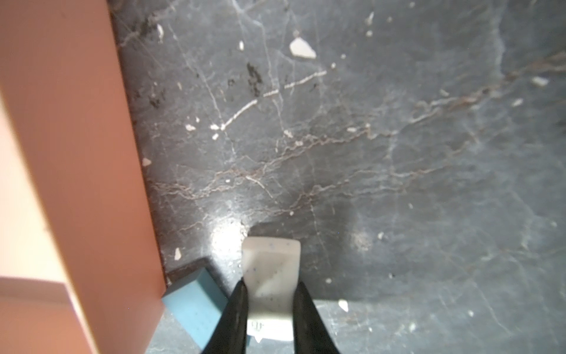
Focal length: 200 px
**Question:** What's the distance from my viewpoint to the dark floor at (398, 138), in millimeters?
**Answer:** ~74 millimeters.

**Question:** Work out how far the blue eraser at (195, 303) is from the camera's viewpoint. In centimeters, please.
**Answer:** ~9.7 centimeters.

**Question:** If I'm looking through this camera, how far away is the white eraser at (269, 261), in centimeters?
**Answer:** ~8.8 centimeters.

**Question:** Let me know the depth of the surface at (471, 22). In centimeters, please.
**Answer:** ~6.2 centimeters.

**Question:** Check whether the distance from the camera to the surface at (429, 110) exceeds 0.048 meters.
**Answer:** Yes.

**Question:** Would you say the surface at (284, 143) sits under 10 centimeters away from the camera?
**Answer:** Yes.

